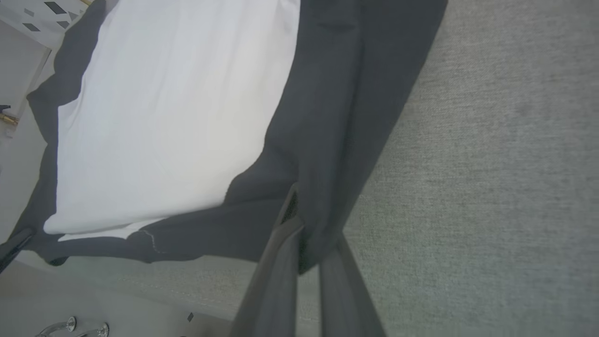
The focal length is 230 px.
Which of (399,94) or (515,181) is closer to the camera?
(515,181)

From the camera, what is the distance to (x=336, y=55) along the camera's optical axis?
0.455 feet

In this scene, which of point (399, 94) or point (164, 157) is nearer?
point (399, 94)

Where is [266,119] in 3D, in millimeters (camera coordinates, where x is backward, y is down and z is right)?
(-158, -33, -23)

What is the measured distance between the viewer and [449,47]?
0.12m

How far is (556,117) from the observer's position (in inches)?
3.98

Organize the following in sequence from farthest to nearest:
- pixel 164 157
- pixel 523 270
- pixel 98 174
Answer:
pixel 98 174
pixel 164 157
pixel 523 270

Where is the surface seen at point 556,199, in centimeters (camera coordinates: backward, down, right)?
(-9.8, 1.4, 11.4)

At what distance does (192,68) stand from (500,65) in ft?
0.69

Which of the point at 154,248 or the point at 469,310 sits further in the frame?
the point at 154,248

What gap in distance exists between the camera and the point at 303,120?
131mm

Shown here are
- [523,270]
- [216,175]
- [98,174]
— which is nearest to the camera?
[523,270]

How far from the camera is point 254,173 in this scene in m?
0.15

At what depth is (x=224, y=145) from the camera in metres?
0.16

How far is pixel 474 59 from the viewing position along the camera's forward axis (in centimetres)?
11.8

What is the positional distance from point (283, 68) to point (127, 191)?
0.16m

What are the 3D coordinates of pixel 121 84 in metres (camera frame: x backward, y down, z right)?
(-0.229, -0.085, -0.182)

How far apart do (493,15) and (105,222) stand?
0.30m

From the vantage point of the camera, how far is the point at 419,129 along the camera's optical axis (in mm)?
122

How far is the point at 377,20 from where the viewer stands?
0.14 m

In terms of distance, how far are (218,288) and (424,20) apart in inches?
8.62

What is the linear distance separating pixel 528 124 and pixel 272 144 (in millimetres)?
131

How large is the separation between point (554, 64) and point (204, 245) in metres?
0.22
